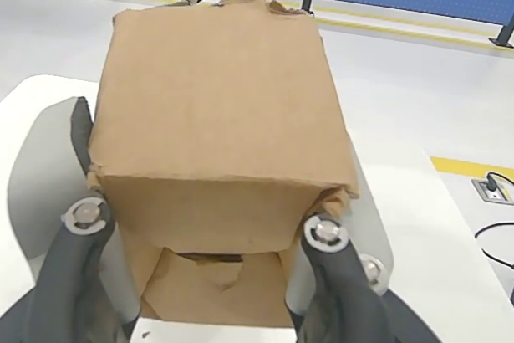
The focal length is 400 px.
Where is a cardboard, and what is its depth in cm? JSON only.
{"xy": [218, 139], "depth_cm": 10.1}
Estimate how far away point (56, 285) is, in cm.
7.5
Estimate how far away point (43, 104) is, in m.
0.533
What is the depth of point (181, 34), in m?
0.122
